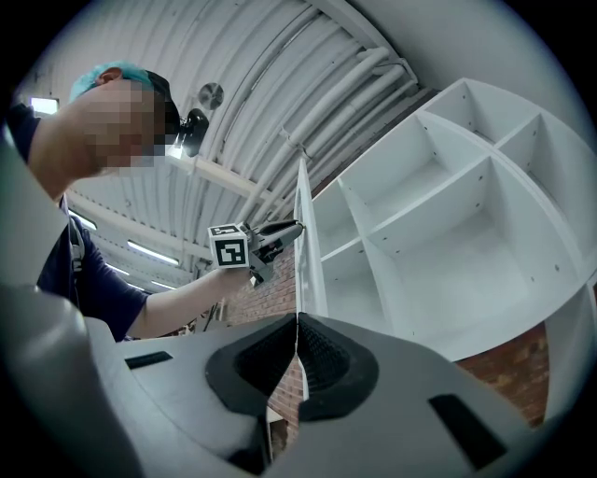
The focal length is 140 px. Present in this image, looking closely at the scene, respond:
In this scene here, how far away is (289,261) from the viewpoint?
47.41 inches

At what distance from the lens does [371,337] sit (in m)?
0.066

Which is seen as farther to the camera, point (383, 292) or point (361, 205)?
point (361, 205)

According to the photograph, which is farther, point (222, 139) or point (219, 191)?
point (219, 191)

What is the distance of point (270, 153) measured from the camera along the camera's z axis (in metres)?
1.350

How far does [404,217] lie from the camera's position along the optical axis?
0.301 m

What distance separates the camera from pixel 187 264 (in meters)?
3.340

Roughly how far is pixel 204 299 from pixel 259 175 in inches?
63.55

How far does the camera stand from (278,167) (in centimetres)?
109.3

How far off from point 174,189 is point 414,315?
2630 mm

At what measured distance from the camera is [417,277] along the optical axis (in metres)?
0.391

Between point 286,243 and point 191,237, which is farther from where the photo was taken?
point 191,237

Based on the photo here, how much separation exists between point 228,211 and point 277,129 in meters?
1.364

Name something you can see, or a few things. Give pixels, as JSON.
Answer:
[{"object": "door", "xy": [309, 246]}]

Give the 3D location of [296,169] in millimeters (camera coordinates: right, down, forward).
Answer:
(-34, -598, 1105)

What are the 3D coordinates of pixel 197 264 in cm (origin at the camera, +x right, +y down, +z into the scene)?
(-251.9, 58.0, 298.5)

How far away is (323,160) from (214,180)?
3.822 feet

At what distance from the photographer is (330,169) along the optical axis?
3.859ft
